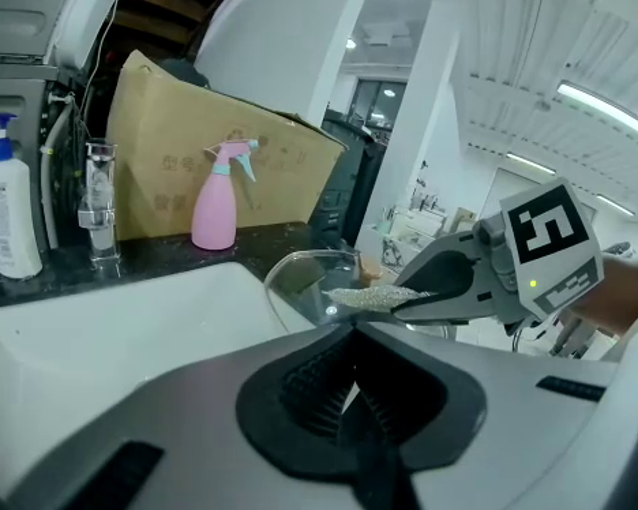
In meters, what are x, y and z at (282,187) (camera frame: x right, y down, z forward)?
(-0.095, -0.171, 0.511)

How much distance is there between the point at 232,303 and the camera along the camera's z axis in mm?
292

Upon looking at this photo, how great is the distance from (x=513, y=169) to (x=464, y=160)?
52.33 inches

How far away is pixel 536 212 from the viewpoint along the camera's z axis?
10.1 centimetres

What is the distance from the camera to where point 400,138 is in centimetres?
124.0

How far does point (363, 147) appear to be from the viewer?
1.27 meters

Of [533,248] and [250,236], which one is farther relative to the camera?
[250,236]

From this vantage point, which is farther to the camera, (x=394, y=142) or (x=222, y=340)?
(x=394, y=142)

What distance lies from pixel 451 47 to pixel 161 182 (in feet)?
6.18

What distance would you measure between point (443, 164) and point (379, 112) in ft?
7.95

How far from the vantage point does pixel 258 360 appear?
78 millimetres

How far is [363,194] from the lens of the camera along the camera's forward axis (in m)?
1.63

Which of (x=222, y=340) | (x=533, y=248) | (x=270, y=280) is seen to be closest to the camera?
(x=533, y=248)

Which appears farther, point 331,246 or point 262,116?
point 331,246

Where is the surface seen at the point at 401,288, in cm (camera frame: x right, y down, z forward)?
(8.7, 3.8, 21.0)

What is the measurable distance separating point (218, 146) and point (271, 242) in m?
0.23

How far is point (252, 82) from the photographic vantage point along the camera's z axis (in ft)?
2.77

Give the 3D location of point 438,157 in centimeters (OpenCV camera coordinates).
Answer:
(323.8, -262.9, 463.3)

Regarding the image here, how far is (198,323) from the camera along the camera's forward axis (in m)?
0.25

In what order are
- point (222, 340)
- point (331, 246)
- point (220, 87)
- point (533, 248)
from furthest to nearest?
point (220, 87), point (331, 246), point (222, 340), point (533, 248)

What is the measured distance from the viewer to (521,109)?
172.7 centimetres

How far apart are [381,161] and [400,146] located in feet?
0.97

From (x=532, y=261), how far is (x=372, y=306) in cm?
15.0
